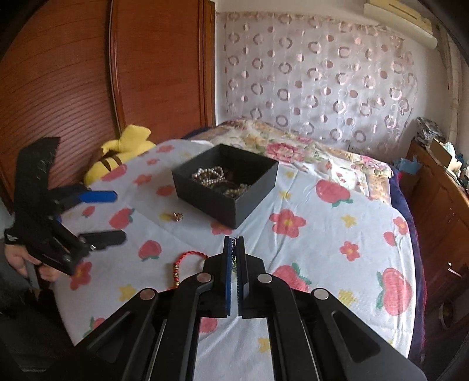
Looking at the box at (254, 170), how wide is it (inches)? No need to be exact. Reply in plain English.
Answer:
Best guess: 6 inches.
Figure out whether the yellow plush or the flowered bedspread at (315, 232) is nearer the camera. Reply in plain English.
Answer:
The nearer one is the flowered bedspread.
Tell me the distance from the viewpoint to the box at (254, 170). Use inches. No need to be exact. Reply in plain English.
Answer:
Roughly 13 inches from the viewpoint.
